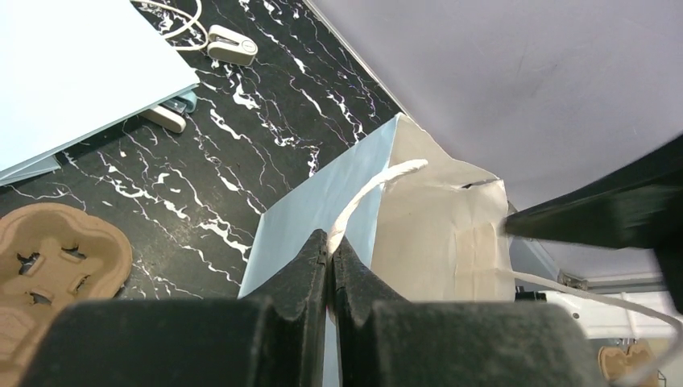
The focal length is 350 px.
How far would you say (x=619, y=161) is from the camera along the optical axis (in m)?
0.552

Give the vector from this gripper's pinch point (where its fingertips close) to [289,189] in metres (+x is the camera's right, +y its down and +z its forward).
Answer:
(-0.061, -0.029, 0.334)

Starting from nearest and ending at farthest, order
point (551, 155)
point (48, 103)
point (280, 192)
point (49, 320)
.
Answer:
point (49, 320)
point (48, 103)
point (280, 192)
point (551, 155)

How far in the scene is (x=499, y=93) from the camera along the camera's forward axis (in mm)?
578

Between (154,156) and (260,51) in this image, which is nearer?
(154,156)

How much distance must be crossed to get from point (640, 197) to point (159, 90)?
1.396 ft

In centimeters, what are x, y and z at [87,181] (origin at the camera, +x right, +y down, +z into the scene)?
(-26.1, -1.7, 36.3)

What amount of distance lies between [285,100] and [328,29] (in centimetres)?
18.9

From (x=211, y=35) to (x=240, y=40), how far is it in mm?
39

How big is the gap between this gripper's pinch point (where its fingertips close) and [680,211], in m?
0.167

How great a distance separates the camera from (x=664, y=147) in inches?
6.23

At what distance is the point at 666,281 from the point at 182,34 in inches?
21.51

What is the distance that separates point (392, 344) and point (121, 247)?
355 mm

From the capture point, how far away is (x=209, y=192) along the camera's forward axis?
0.425m

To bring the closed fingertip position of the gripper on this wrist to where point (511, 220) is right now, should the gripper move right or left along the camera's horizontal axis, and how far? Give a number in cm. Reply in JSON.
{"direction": "right", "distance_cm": 10.1}

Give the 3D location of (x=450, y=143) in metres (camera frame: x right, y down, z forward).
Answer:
(0.230, -0.106, 0.695)

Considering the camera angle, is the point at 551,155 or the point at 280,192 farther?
the point at 551,155

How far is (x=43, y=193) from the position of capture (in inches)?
13.43

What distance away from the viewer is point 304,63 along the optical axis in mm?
566

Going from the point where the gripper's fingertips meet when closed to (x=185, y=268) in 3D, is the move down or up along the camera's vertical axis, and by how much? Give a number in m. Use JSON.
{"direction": "down", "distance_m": 0.062}

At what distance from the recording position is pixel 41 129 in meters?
0.323

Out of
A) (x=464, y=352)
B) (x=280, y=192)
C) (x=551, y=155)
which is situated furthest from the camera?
(x=551, y=155)

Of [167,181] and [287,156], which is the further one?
[287,156]

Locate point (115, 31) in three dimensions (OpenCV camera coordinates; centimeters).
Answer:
(-24.8, -18.6, 38.8)

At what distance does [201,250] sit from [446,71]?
1.608 feet

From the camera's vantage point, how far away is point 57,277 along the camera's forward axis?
0.322 metres

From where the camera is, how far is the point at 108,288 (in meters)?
0.307
